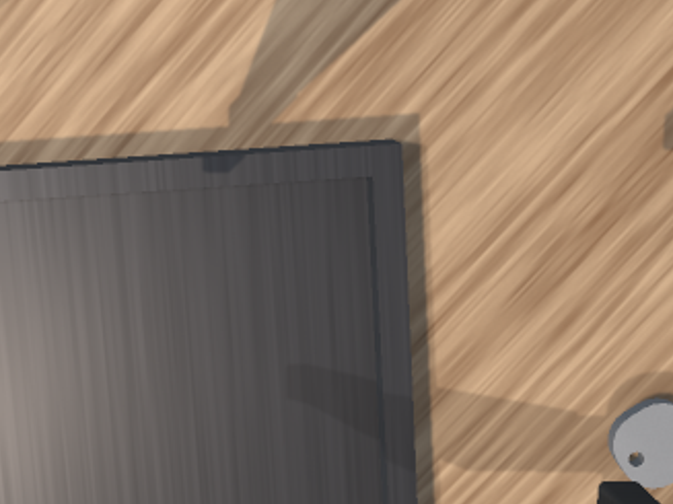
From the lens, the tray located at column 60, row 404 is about 24.8 cm away.
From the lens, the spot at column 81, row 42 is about 23.4 cm away.
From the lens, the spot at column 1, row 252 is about 23.9 cm away.
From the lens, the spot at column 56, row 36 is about 23.3 cm away.
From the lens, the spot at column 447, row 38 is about 24.3 cm away.
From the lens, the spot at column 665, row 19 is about 24.8 cm away.
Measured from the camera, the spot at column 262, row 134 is 24.3 cm away.
